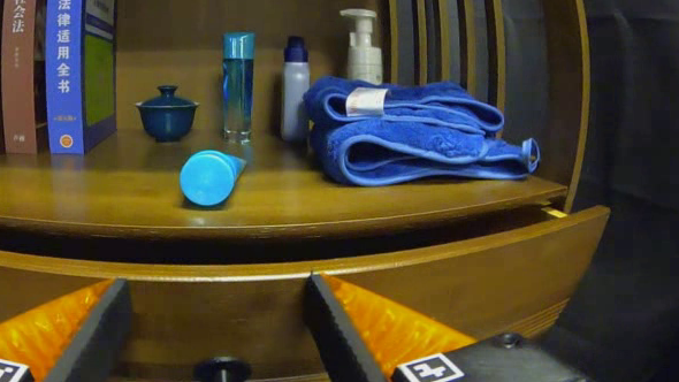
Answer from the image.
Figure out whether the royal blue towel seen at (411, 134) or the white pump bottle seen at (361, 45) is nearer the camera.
the royal blue towel
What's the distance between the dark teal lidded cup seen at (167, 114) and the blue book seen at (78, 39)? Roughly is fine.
5 inches
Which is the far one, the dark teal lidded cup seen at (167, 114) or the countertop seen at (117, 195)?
the dark teal lidded cup
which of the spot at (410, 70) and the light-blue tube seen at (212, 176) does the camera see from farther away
the spot at (410, 70)
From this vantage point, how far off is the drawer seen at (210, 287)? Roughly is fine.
5 inches
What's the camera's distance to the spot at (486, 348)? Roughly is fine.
3 inches
